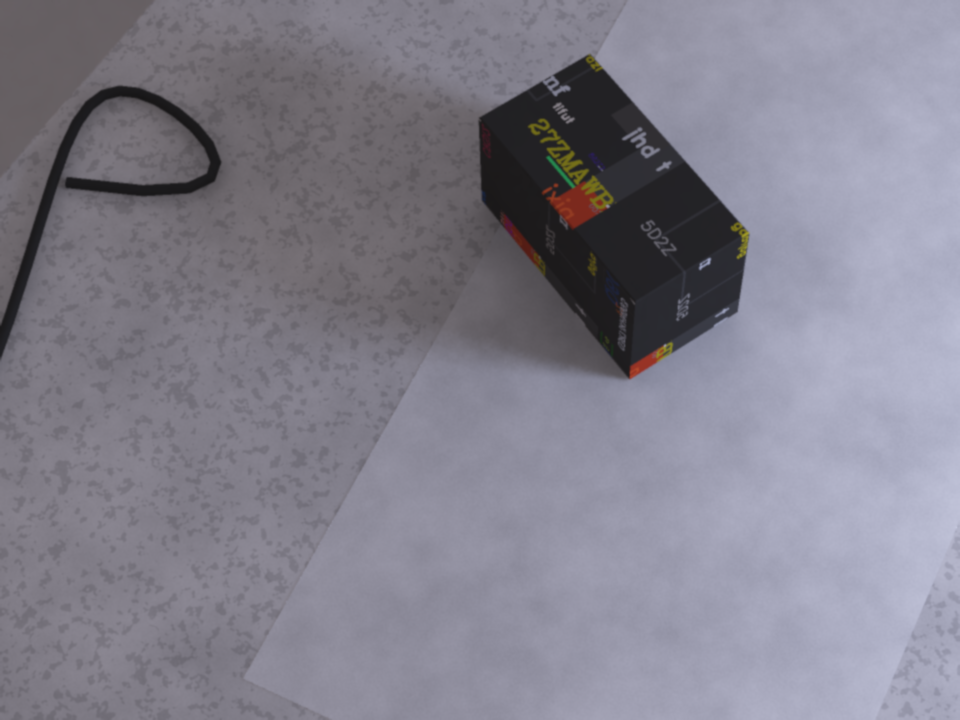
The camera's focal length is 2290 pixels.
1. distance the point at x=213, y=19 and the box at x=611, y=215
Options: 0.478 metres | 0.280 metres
0.280 metres
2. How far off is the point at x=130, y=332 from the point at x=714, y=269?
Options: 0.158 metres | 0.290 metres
0.290 metres
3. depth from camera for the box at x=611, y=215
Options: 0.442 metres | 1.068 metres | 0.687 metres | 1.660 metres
1.068 metres
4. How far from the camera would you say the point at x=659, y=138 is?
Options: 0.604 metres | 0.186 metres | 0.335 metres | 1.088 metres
1.088 metres
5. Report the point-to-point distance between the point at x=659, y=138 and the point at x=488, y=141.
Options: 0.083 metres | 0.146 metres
0.083 metres
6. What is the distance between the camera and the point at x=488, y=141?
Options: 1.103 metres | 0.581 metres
1.103 metres
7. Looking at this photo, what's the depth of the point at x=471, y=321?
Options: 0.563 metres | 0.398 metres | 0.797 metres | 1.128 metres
1.128 metres
